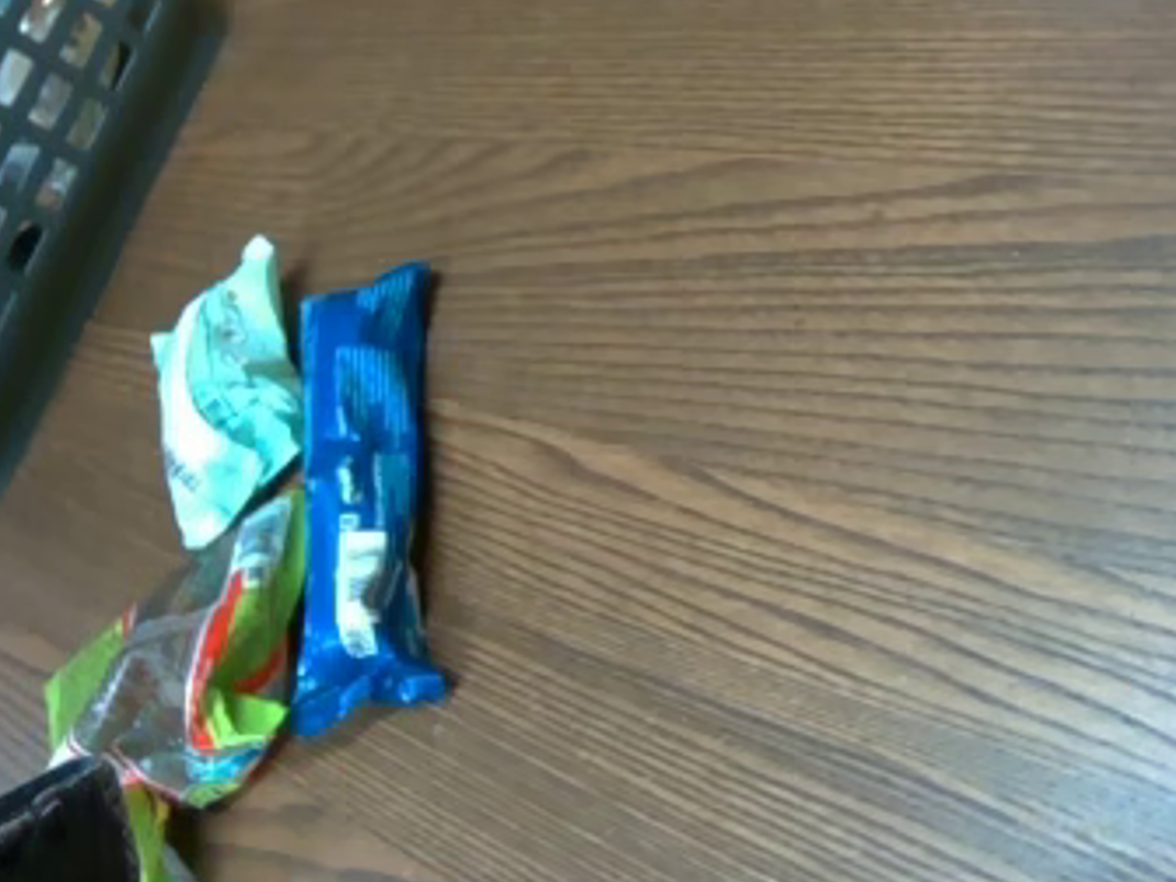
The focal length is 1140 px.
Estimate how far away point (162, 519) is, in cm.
54.2
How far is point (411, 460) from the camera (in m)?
0.446
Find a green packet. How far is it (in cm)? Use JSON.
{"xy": [166, 698], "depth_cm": 41.9}
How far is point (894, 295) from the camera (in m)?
0.383
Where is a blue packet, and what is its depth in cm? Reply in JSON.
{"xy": [358, 663], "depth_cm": 40.6}
